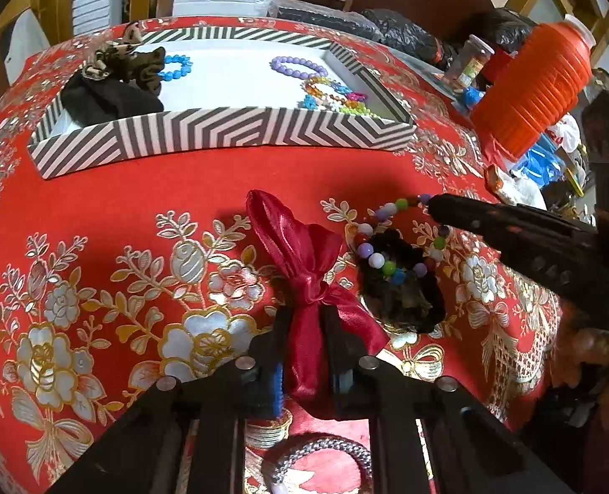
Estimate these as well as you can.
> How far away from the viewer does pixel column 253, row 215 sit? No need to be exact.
0.11 m
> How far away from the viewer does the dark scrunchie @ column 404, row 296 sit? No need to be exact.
0.15 m
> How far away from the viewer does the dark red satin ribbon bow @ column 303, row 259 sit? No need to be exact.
0.12 m
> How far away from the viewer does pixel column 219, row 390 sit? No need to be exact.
0.07 m
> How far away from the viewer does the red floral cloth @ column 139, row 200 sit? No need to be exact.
0.14 m
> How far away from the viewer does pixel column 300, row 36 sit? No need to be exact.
0.28 m
